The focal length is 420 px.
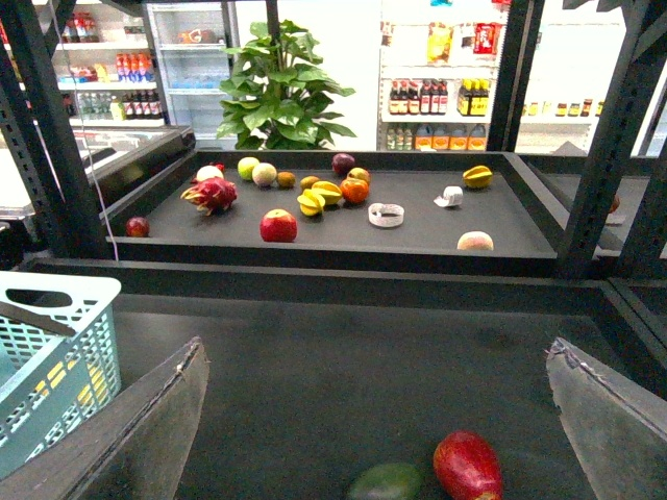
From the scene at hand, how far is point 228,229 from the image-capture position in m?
1.135

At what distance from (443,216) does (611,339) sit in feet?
1.856

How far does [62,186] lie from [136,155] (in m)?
0.467

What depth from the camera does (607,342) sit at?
0.718m

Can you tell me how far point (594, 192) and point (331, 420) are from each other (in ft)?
2.014

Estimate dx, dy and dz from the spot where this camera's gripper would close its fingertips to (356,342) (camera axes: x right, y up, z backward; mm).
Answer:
(34, -135, -647)

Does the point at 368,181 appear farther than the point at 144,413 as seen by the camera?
Yes

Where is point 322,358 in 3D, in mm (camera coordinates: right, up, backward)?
(-19, -179, -716)

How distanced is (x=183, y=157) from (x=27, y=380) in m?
1.227

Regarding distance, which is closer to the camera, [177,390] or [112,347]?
[177,390]

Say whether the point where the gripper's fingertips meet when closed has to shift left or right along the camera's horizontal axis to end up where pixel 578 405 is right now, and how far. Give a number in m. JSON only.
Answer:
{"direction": "right", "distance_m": 0.044}

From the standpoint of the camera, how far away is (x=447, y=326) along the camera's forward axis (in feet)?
2.535

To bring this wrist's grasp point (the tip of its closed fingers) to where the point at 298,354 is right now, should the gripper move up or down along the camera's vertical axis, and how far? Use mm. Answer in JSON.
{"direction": "down", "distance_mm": 152}

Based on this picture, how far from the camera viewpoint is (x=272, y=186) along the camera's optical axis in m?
1.405

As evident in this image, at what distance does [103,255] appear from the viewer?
3.082 ft

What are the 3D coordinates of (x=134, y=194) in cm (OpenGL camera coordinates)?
(-57.1, 17.4, -118.7)

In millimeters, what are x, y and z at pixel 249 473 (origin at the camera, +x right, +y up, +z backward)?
(-111, -289, -545)

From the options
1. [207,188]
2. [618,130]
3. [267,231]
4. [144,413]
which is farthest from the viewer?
[207,188]

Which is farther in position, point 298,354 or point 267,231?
point 267,231

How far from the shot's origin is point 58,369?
486mm

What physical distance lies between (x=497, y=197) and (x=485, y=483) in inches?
39.23

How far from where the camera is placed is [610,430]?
7.8 centimetres

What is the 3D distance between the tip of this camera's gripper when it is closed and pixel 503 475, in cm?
53.3

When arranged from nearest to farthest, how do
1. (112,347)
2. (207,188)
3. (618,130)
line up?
1. (112,347)
2. (618,130)
3. (207,188)

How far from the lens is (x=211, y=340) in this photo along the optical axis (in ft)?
2.508

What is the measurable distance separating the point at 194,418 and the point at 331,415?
1.851 feet

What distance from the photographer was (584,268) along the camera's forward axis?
830 millimetres
